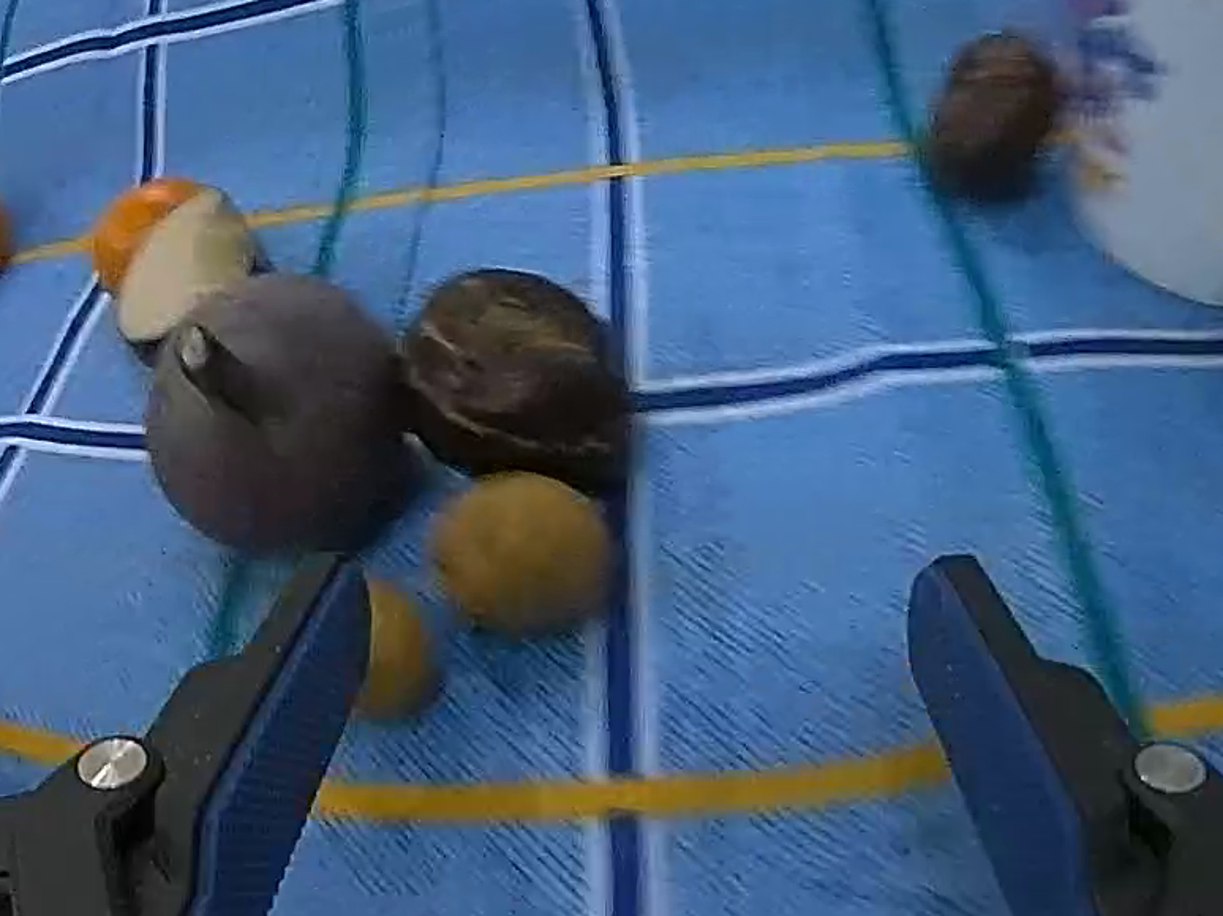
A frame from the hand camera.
If the photo were mistakenly rotated 180 degrees and then flipped left-to-right, which side of centre would the dark round fruit at (999, 112) be on, right or left? right
If the yellow-brown fruits at (525, 551) and the dark round fruit at (999, 112) swapped places, which one would move rightward in the picture, the dark round fruit at (999, 112) or the yellow-brown fruits at (525, 551)? the yellow-brown fruits
